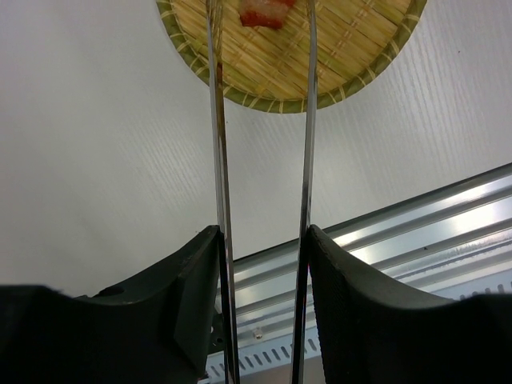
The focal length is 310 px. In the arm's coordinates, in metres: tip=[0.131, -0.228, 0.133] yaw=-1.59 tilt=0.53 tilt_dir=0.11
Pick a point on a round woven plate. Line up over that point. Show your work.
Round woven plate: at (360, 48)
Spot straight below the gripper: (274, 166)
Error right in the picture ≈ 0.058 m
Error up in the picture ≈ 0.090 m
Picture right, in the arm's axes = (cos(yaw), sin(yaw)) = (cos(-1.59), sin(-1.59)) = (-0.019, -1.000)
Picture up, in the arm's axes = (-sin(yaw), cos(yaw)) = (1.000, -0.019)
Move = error right · picture right + error up · picture up = 0.058 · (-0.019, -1.000) + 0.090 · (1.000, -0.019) = (0.089, -0.060) m
New position = tip + move = (0.131, -0.228) + (0.089, -0.060) = (0.220, -0.288) m
Distance to move = √(0.089² + (-0.060)²) = 0.107 m
Lined up before moving (within 0.02 m)? 0.107 ≥ 0.02, so no
